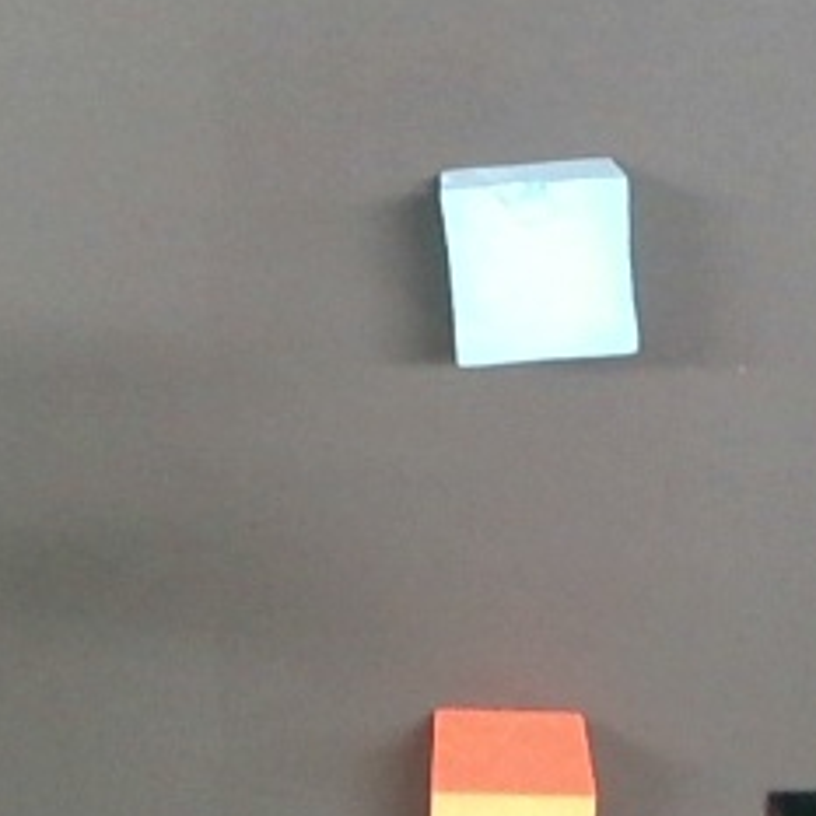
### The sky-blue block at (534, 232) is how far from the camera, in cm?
44.7 centimeters.

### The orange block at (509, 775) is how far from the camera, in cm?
51.2 centimeters.

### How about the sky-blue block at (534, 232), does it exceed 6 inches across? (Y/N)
N.

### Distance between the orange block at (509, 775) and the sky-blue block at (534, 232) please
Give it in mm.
209 millimeters.

